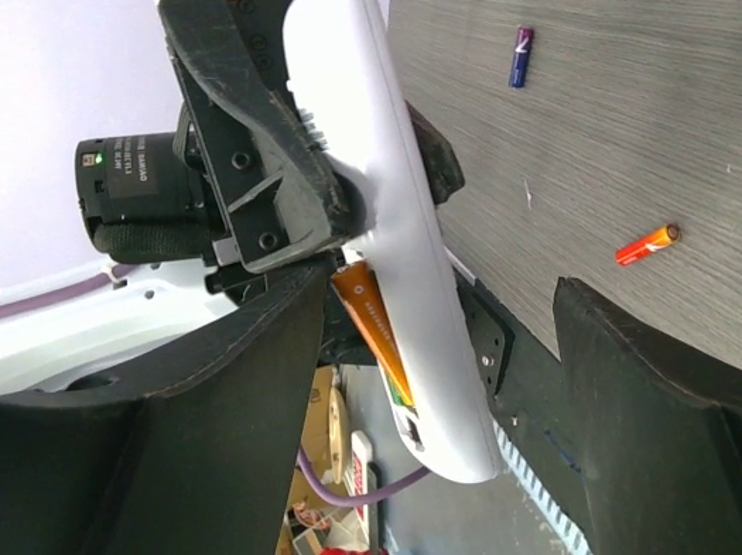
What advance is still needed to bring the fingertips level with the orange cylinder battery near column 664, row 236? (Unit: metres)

around 0.097 meters

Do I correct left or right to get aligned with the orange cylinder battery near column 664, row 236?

right

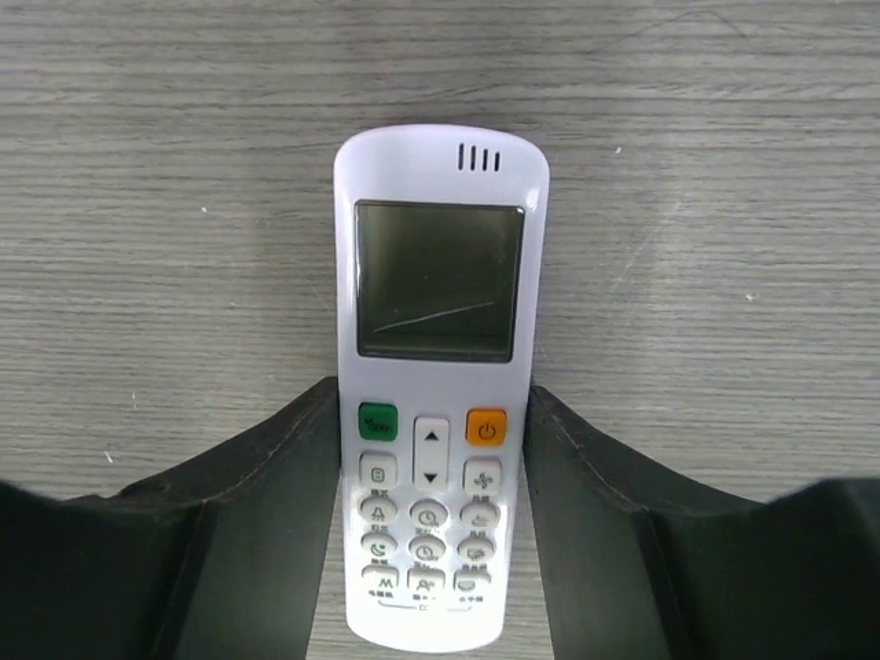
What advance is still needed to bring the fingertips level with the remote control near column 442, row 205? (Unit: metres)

around 0.013 meters

